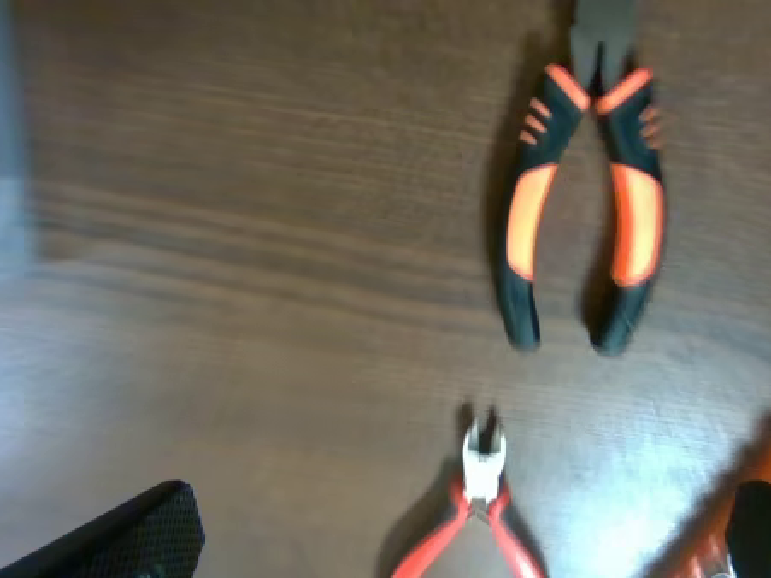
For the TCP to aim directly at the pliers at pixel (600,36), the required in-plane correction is 0.042 m to the right and 0.076 m up.
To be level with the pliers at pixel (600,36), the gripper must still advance 0.111 m.
